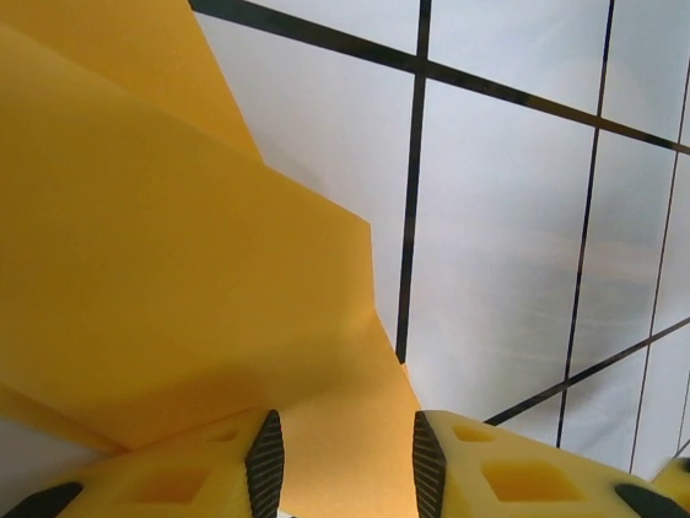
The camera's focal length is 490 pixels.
What's nearer the camera in this picture, the spot at (461, 328) or the spot at (391, 152)?
=> spot at (391, 152)
What's nearer the camera in this picture, the spot at (122, 15) or the spot at (619, 274)?
=> spot at (122, 15)
What's nearer the camera in this picture, the spot at (507, 233) or the spot at (387, 338)?
=> spot at (387, 338)
Estimate the distance from the camera to the spot at (384, 257). (Unit: cm) Leave out the unit.
=> 11.1
how far the spot at (387, 338) from the spot at (507, 233)
(Unit: cm) Leave out the unit.
=> 5.9
